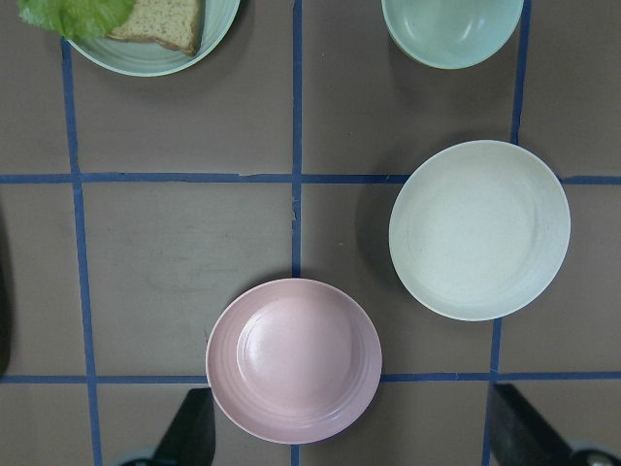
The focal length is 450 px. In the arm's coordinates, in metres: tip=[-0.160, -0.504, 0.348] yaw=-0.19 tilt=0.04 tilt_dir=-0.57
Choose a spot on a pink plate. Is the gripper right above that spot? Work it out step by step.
Pink plate: pixel (295, 359)
Going straight down, the gripper lands at: (314, 245)
Error right in the picture ≈ -0.026 m
Error up in the picture ≈ -0.138 m
Picture right, in the arm's axes = (cos(yaw), sin(yaw)) = (cos(-0.19), sin(-0.19)) = (0.982, -0.189)
Picture up, in the arm's axes = (-sin(yaw), cos(yaw)) = (0.189, 0.982)
Move = error right × picture right + error up × picture up = -0.026 × (0.982, -0.189) + (-0.138) × (0.189, 0.982) = (-0.052, -0.131) m
New position = tip + move = (-0.160, -0.504) + (-0.052, -0.131) = (-0.212, -0.635) m
Length of the move = √((-0.052)² + (-0.131)²) = 0.141 m
Lined up (within 0.02 m)? 0.141 ≥ 0.02, so no
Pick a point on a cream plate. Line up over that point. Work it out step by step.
Cream plate: pixel (478, 228)
Going straight down, the gripper lands at: (314, 245)
Error right in the picture ≈ 0.188 m
Error up in the picture ≈ 0.015 m
Picture right, in the arm's axes = (cos(yaw), sin(yaw)) = (cos(-0.19), sin(-0.19)) = (0.982, -0.189)
Picture up, in the arm's axes = (-sin(yaw), cos(yaw)) = (0.189, 0.982)
Move = error right × picture right + error up × picture up = 0.188 × (0.982, -0.189) + 0.015 × (0.189, 0.982) = (0.187, -0.021) m
New position = tip + move = (-0.160, -0.504) + (0.187, -0.021) = (0.027, -0.525) m
Length of the move = √(0.187² + (-0.021)²) = 0.188 m
Lined up to begin with (within 0.02 m)? 0.188 ≥ 0.02, so no
